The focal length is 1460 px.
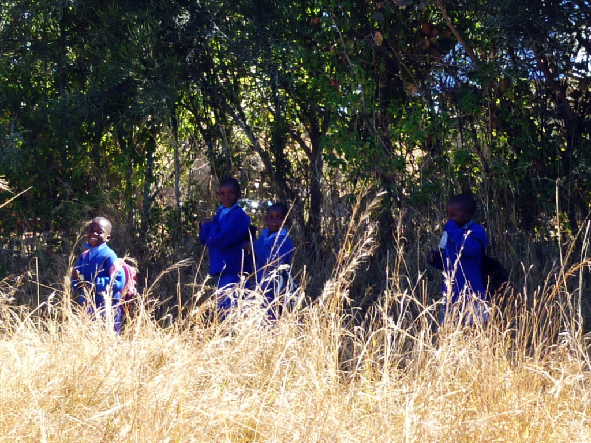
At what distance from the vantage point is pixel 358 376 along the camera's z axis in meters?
7.93

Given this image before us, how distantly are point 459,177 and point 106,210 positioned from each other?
432 centimetres

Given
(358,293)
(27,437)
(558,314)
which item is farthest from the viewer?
(358,293)

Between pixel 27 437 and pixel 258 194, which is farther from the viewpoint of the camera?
pixel 258 194

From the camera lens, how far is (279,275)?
8.23 metres

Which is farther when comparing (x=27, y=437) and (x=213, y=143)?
(x=213, y=143)

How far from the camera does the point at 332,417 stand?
6.32 m

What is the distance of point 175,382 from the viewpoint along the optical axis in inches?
242

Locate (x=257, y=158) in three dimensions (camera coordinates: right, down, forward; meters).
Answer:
(-0.40, -0.67, 15.54)

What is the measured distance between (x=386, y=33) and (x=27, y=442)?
7.65 metres

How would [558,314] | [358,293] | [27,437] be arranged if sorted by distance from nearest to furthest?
[27,437]
[558,314]
[358,293]

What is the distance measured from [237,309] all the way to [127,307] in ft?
9.03

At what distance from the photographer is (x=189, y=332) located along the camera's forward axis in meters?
7.70

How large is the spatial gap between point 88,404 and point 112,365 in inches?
14.5

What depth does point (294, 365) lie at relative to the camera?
24.0 ft

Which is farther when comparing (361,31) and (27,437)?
(361,31)

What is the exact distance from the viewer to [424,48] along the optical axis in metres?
12.9

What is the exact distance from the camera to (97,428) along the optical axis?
239 inches

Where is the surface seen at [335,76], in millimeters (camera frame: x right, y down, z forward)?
(366, -1344, 13477)

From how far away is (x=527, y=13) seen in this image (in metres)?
11.0

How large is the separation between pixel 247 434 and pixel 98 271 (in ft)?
11.5

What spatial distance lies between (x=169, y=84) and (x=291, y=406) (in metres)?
7.53

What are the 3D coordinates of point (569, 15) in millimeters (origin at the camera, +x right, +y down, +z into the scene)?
(2122, -1599, 11273)
